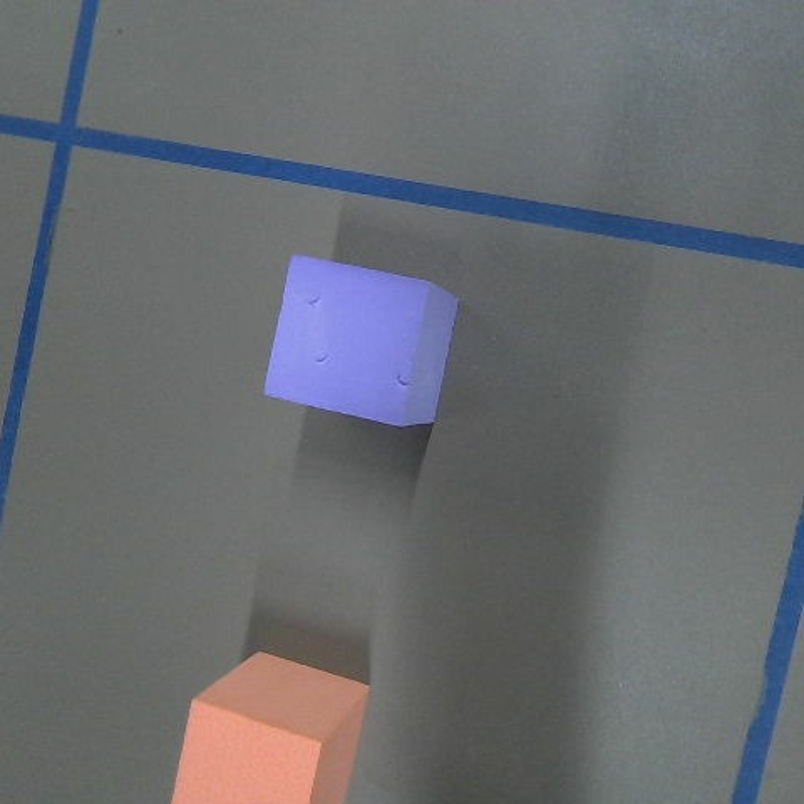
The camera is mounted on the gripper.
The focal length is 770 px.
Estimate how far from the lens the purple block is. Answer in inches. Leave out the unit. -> 12.4
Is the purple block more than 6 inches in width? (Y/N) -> N
